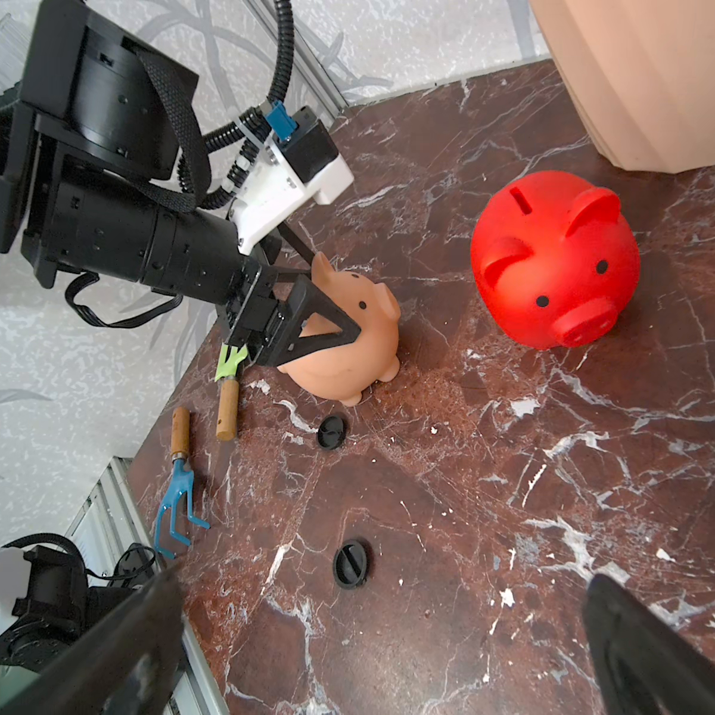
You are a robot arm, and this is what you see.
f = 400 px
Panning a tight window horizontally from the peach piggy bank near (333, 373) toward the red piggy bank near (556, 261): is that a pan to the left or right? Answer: Right.
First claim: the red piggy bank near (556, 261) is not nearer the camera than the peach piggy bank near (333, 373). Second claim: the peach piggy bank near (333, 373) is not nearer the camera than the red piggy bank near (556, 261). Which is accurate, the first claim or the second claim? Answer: The second claim.
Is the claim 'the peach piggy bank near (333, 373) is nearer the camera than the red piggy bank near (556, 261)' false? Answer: Yes.
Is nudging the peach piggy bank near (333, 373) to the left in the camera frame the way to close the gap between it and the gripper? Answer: No.
